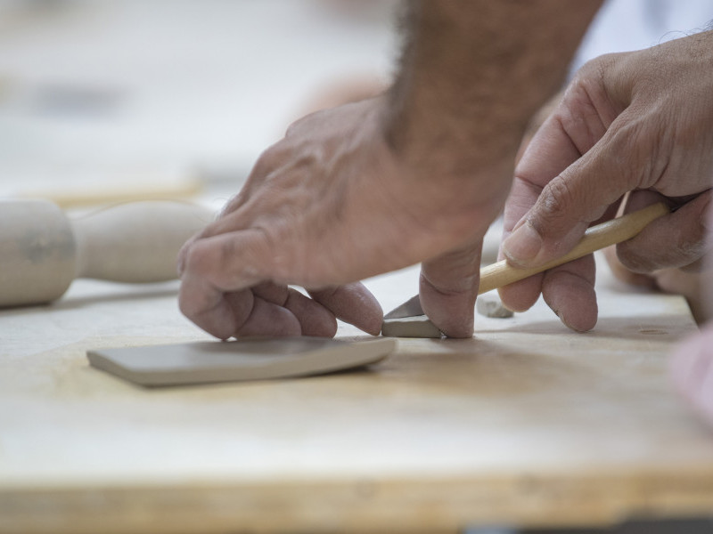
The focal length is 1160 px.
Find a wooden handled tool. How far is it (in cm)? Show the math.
Pixel: (510, 274)
Edge pixels: (381, 333), (667, 210)
Span in the image = √((667 - 381)² + (333 - 210)²) = 311 px
Real span ≈ 9.5 cm
Distance from the camera = focal length · real span / span in the image = 1160 · 9.5 / 311 = 35.4 cm
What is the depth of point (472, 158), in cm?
27.7
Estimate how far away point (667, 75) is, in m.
0.343
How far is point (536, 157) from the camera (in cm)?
38.5
